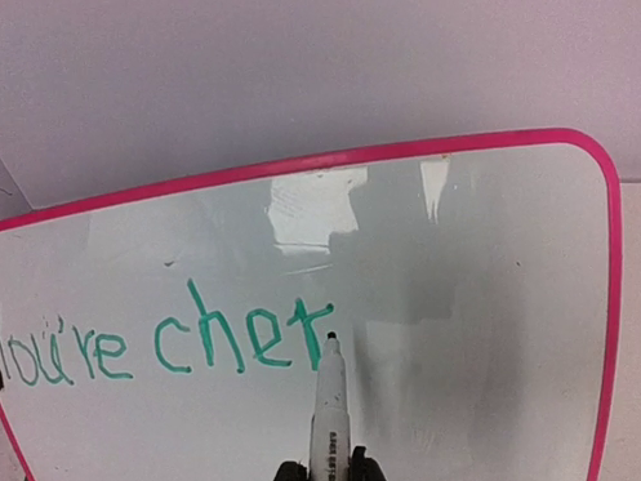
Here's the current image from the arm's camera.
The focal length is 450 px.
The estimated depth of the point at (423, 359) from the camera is 17 centimetres.
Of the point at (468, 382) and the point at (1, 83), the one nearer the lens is the point at (468, 382).
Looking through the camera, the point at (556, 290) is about 16 centimetres away.
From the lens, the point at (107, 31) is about 51 centimetres away.
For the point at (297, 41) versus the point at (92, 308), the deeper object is the point at (297, 41).
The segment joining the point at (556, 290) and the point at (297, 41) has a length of 44 centimetres.
